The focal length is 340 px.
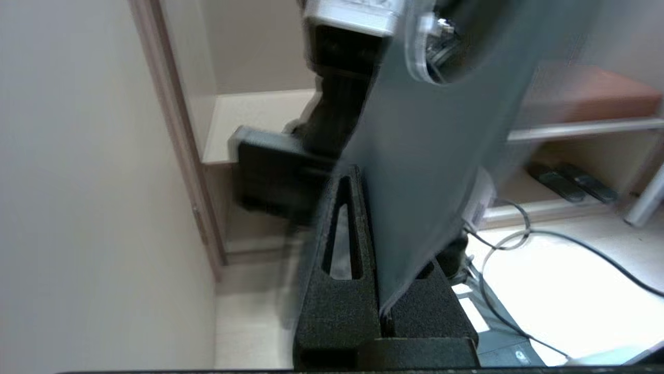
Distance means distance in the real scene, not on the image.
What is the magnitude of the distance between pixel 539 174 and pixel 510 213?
309 mm

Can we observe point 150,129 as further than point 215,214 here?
No

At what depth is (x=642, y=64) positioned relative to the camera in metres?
1.170

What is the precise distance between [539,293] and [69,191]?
121.0cm

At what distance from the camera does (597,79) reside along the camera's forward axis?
3.901 ft

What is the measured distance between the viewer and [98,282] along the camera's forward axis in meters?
0.391

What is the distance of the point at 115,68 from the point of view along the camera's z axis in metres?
0.533

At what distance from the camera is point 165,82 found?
2.473ft

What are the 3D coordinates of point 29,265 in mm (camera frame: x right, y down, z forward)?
(-256, 62, 288)

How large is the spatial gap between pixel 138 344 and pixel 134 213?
19.1 cm

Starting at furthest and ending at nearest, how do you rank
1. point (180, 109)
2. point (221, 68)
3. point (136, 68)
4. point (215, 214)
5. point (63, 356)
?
point (221, 68) → point (215, 214) → point (180, 109) → point (136, 68) → point (63, 356)

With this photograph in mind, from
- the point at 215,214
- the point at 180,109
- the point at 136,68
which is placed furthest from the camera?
the point at 215,214

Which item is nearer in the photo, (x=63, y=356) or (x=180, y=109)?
(x=63, y=356)

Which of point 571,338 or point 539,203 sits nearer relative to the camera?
point 571,338

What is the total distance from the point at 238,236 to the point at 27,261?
919 millimetres

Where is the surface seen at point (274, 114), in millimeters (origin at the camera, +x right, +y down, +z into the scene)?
(-197, -274, 1197)

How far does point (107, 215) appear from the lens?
435mm

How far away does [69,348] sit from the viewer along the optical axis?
0.322 m

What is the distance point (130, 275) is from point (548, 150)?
1.757 meters

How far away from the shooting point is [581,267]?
1143 millimetres

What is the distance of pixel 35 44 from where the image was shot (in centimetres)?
34.1

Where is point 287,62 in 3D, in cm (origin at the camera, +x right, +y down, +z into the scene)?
(-16.1, -48.2, 126.0)

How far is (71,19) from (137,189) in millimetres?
246
